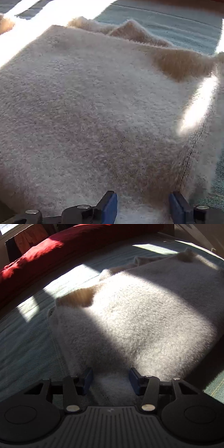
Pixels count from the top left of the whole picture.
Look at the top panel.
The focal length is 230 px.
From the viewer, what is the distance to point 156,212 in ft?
0.451

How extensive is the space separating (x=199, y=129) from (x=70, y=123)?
0.113 metres

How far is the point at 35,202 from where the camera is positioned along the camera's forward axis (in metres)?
0.160

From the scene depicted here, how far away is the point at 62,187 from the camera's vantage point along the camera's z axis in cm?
16.7

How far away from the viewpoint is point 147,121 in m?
0.208

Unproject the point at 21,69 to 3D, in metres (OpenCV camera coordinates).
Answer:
(-0.112, -0.054, 0.276)

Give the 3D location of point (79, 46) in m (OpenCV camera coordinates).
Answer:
(-0.046, -0.091, 0.316)

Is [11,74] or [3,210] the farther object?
[11,74]

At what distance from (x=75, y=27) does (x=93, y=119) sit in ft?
0.784

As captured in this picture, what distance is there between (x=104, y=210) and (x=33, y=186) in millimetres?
90

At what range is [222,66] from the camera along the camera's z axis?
0.238 meters

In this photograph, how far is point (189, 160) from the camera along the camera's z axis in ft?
0.563

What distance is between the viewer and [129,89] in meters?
0.245

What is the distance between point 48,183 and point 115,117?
0.083 meters

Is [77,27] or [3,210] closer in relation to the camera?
[3,210]

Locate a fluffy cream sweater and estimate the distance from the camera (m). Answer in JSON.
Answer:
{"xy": [76, 114], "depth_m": 0.219}

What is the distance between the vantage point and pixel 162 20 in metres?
0.447

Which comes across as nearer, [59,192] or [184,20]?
[59,192]
